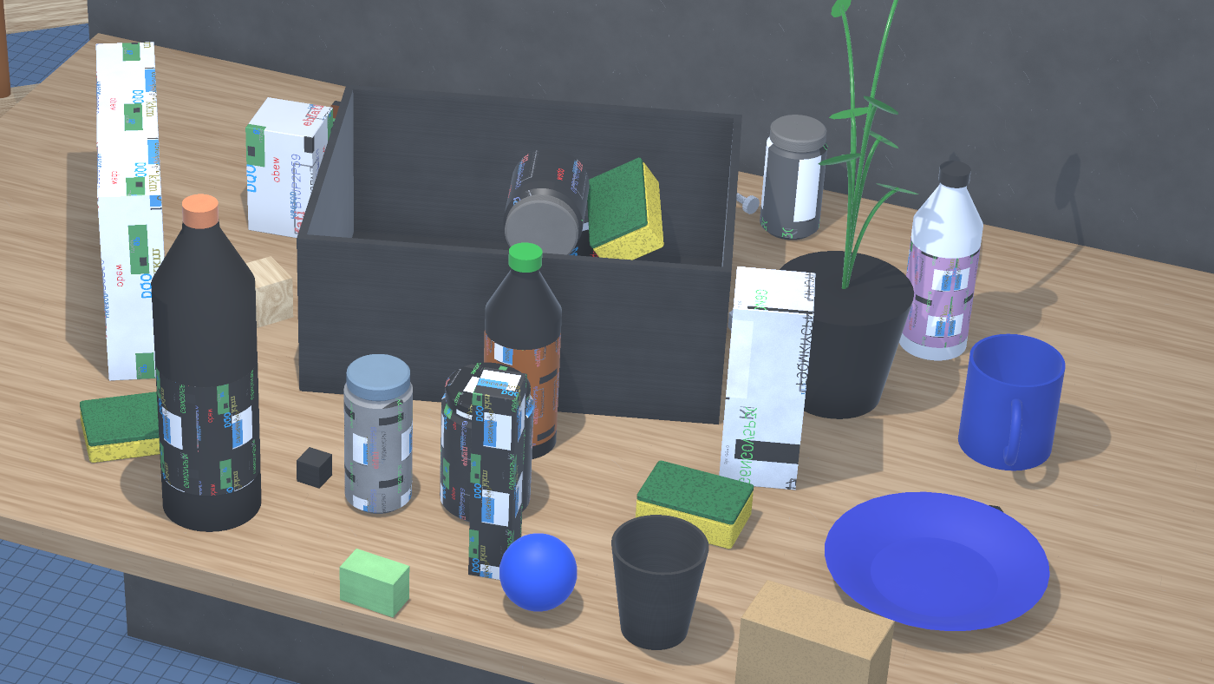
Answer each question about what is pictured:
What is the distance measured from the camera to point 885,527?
2.476 m

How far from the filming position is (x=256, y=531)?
244.5cm

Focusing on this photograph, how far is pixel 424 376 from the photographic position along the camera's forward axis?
261.0 centimetres

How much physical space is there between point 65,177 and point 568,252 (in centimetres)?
60.7

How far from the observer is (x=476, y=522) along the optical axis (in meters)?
2.374

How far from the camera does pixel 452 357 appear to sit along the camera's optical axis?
2.595 meters

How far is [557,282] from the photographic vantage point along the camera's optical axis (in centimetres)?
254.2

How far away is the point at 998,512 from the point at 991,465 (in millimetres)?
103

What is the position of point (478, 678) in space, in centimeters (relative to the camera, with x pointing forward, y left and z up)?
(354.2, 16.5, -43.1)

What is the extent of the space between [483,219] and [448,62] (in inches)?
11.53

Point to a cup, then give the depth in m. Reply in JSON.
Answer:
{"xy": [657, 578], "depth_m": 2.278}

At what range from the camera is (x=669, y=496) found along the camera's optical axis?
2.460 m

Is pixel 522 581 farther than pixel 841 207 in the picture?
No

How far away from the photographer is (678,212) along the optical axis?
2.830m

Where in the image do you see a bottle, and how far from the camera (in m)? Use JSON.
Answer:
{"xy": [943, 267], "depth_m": 2.665}

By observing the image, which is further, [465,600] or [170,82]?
[170,82]

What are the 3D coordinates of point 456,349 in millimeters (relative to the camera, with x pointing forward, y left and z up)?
(2590, 141, -7)

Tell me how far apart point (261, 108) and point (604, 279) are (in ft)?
1.632

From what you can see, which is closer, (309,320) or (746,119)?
(309,320)
